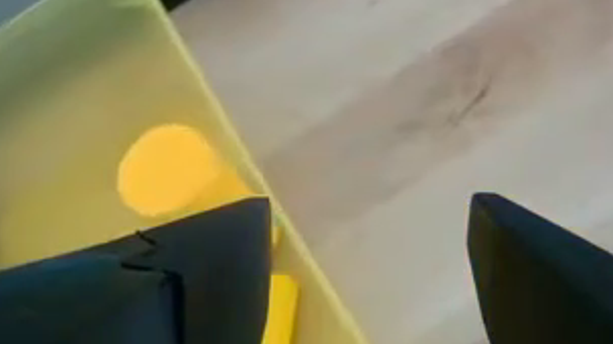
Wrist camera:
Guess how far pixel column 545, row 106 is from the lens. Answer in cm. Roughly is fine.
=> About 23 cm
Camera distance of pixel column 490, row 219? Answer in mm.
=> About 95 mm
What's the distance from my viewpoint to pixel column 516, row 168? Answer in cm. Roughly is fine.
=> About 23 cm
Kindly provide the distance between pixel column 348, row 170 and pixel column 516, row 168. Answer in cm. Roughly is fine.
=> About 6 cm
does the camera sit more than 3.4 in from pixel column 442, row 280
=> Yes
